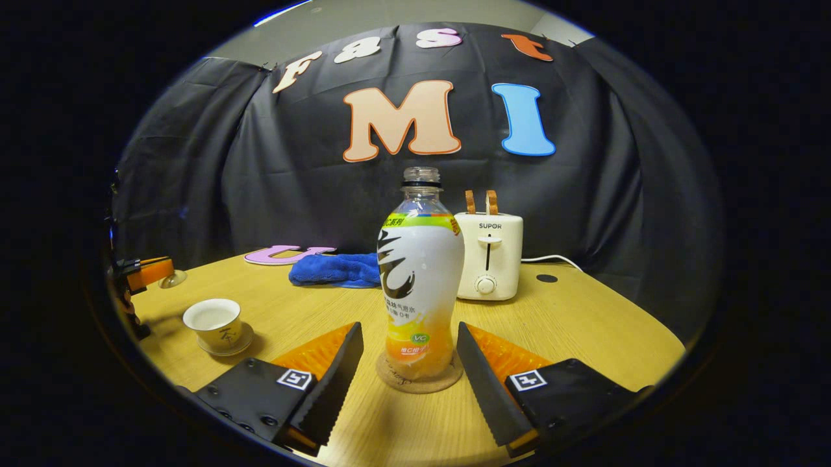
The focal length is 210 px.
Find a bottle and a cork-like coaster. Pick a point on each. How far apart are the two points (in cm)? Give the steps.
Bottle: at (419, 237), depth ≈ 12.5 cm
Cork-like coaster: at (428, 384), depth ≈ 15.7 cm
Difference across the image ≈ 16.4 cm
Depth difference = 15.7 - 12.5 = 3.2 cm
Straight-line distance = √(difference across the image² + depth difference²) = √(16.4² + 3.2²) = 16.7 cm
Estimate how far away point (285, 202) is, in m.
0.750
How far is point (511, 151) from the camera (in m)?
0.516
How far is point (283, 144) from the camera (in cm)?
69.1
